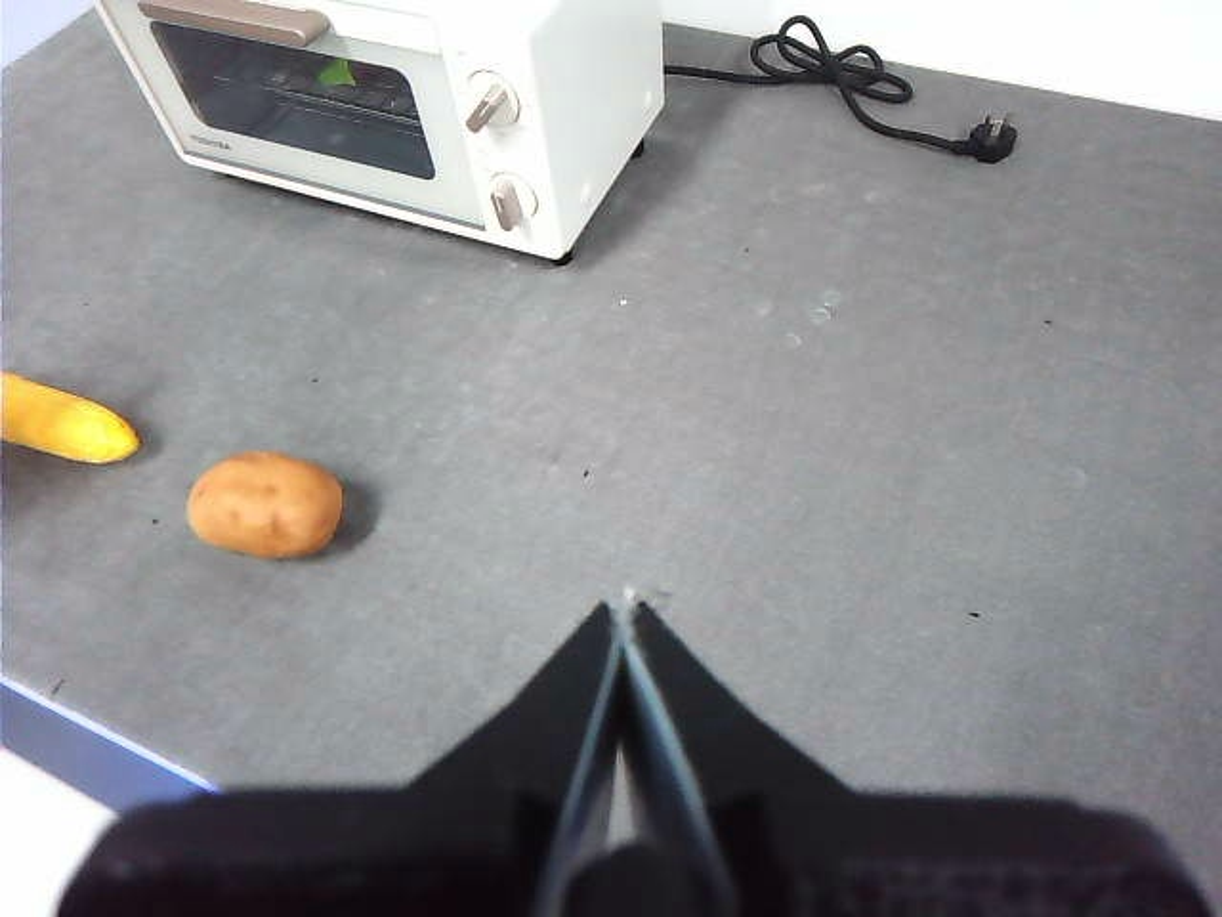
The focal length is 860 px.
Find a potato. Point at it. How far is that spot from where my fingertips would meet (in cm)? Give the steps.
Where the fingertips would meet: at (625, 621), depth ≈ 13.4 cm
Potato: at (264, 505), depth ≈ 50.0 cm
Ahead = object depth - fingertip depth = 50.0 - 13.4 = 36.6 cm
Right of the fingertips ≈ -21.0 cm
Down from the fingertips ≈ 0.3 cm
Total distance = √(ahead² + right² + down²) = √(36.6² + (-21.0)² + 0.3²) = 42.2 cm
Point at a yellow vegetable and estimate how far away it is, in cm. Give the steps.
Location: (65, 425)
Opposite edges: (55, 454), (75, 396)
Span in pixels = √((75 - 55)² + (454 - 396)²) = 61 px
Physical span ≈ 4.0 cm
Distance = focal length × physical span / span in pixels = 860 × 4.0 / 61 = 56.4 cm
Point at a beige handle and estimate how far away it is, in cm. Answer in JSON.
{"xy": [281, 29], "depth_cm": 52.9}
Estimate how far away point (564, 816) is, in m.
0.08
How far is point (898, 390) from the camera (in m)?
0.59
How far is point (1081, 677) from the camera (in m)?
0.47
